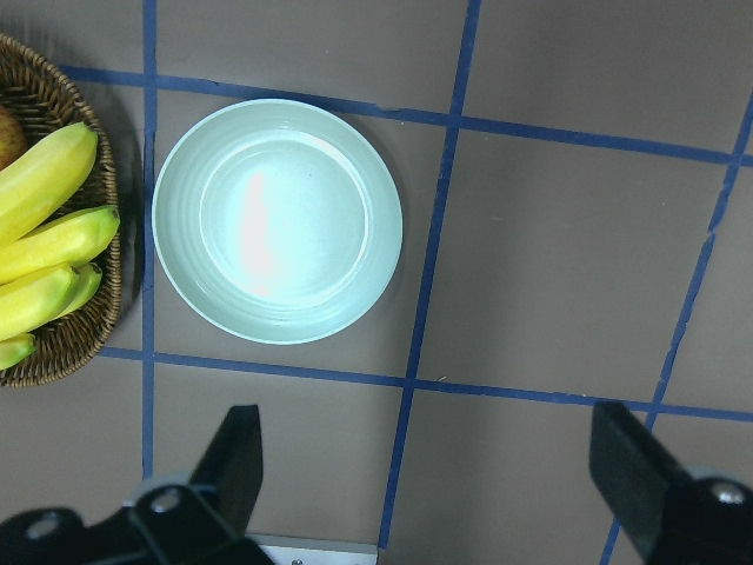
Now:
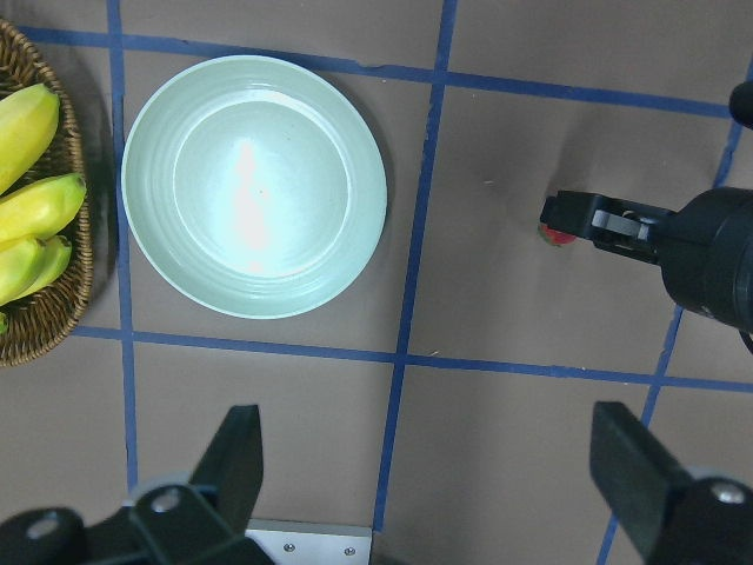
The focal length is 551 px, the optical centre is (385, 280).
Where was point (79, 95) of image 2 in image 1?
[114, 131]
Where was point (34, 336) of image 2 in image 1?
[61, 356]
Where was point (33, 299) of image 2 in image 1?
[61, 321]
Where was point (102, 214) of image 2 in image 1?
[130, 241]
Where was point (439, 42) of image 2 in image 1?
[454, 89]
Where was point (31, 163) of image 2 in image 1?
[69, 195]
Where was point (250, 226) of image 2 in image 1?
[270, 256]
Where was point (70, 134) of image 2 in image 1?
[105, 169]
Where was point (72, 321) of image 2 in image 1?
[98, 343]
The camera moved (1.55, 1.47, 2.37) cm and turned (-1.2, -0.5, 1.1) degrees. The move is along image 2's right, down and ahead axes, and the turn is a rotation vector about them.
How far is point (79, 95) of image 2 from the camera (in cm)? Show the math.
Same point in image 1: (114, 131)
Lens distortion: small
Without the rotation = (114, 131) rotated by (1.2, 0.5, -1.1) degrees = (115, 124)
Disparity in x = 115 - 79 = 36 px
Pixels from centre = 115 - 385 = -270 px
Depth = (focal length * move right - pixels from centre * move ahead) / disparity = (551 * 1.55 - (-270) * 2.37) / 36 = (854.05 - (-639.9)) / 36 = 1493.95 / 36 = 41.5 cm
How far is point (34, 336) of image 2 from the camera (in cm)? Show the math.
Same point in image 1: (61, 356)
Lens distortion: small
Without the rotation = (61, 356) rotated by (1.2, 0.5, -1.1) degrees = (70, 350)
Disparity in x = 70 - 34 = 36 px
Pixels from centre = 70 - 385 = -315 px
Depth = (focal length * move right - pixels from centre * move ahead) / disparity = (551 * 1.55 - (-315) * 2.37) / 36 = (854.05 - (-746.55)) / 36 = 1600.6 / 36 = 44.5 cm
